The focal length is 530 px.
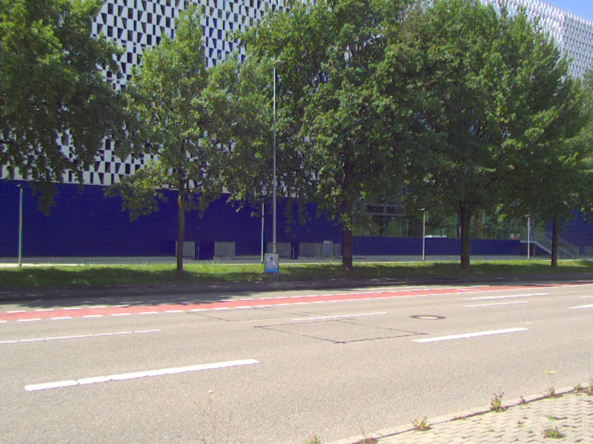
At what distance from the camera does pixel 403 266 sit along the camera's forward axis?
113ft

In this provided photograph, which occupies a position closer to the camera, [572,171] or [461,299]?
[461,299]

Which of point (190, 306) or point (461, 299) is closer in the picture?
point (190, 306)

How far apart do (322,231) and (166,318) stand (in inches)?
1412

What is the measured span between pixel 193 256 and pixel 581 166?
2561 centimetres

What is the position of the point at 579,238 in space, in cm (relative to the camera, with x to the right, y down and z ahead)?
(3575, 203, 7150)

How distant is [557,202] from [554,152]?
8.15 meters

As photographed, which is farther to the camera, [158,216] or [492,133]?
[158,216]

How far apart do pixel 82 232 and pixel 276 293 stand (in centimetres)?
2129

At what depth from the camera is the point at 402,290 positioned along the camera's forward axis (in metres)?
19.3

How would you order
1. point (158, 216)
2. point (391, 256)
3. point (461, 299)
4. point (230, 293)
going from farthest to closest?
point (391, 256) → point (158, 216) → point (230, 293) → point (461, 299)

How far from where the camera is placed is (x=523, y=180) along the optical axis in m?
36.7

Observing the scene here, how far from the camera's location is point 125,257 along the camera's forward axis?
3200 centimetres

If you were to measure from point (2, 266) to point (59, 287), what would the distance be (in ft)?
22.2

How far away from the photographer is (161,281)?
815 inches

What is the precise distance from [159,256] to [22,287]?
16.4m

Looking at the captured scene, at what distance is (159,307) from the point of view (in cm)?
1285

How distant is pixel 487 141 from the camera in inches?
1235

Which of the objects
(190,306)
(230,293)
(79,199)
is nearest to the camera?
(190,306)

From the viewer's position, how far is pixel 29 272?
21525 mm

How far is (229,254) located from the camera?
123 ft

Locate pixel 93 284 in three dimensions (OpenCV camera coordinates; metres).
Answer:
(-8.24, 2.45, 20.51)

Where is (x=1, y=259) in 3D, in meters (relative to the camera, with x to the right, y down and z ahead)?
(-16.40, 1.98, 27.62)
